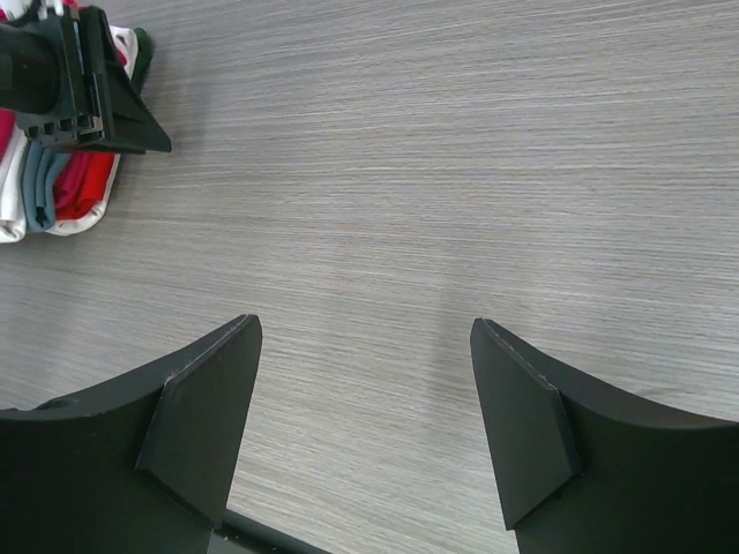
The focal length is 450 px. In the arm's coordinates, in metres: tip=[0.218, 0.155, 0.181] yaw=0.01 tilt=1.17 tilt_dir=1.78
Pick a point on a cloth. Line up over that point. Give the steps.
Cloth: at (14, 161)
Going straight down, the gripper lands at: (473, 362)
Error right in the image ≈ -0.378 m
Error up in the image ≈ 0.176 m
Image right, in the arm's axes = (cos(yaw), sin(yaw)) = (cos(0.01), sin(0.01)) = (1.000, 0.010)
Image up, in the arm's axes = (-sin(yaw), cos(yaw)) = (-0.010, 1.000)
Move = error right × image right + error up × image up = -0.378 × (1.000, 0.010) + 0.176 × (-0.010, 1.000) = (-0.380, 0.172) m
Target = tip + move = (0.218, 0.155) + (-0.380, 0.172) = (-0.162, 0.327) m
Length of the move = √((-0.380)² + 0.172²) = 0.417 m
Already lined up (within 0.02 m)? 0.417 ≥ 0.02, so no
